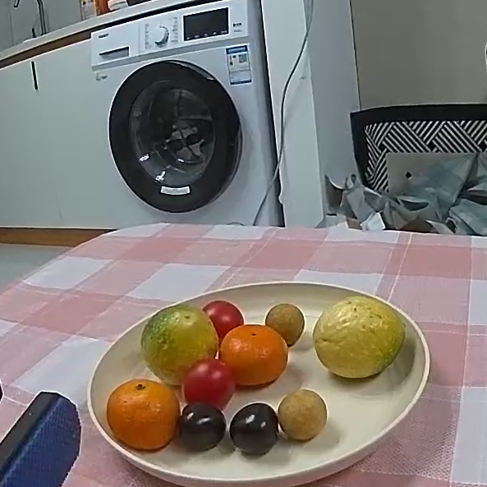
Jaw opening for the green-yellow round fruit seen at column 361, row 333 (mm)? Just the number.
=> 50
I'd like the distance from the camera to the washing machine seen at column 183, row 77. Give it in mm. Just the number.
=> 1389
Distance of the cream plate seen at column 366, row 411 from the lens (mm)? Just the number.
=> 266
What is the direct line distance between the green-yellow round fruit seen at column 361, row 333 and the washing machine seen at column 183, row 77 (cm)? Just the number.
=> 130.3
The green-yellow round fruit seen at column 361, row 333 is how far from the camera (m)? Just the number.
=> 0.277
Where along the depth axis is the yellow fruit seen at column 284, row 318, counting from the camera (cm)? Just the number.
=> 32.9
